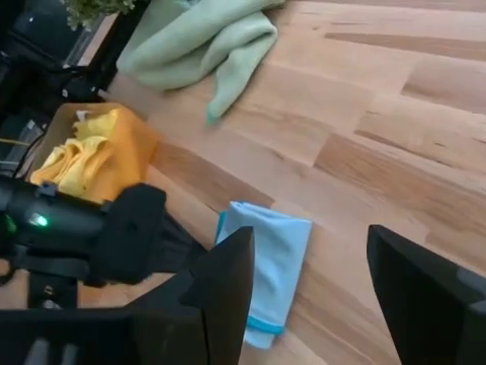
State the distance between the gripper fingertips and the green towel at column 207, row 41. It measures 40.6cm.
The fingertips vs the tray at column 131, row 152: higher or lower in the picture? In the picture, the fingertips appear lower than the tray at column 131, row 152.
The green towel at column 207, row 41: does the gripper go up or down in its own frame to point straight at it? Move up.
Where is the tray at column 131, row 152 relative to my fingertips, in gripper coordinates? Shift 21.4cm left, 5.9cm down and 32.9cm forward.
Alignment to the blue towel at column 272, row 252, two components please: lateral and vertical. Jog 1.9cm left and 9.7cm down.
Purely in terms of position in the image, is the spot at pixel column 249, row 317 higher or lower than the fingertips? In the image, the spot at pixel column 249, row 317 appears lower than the fingertips.
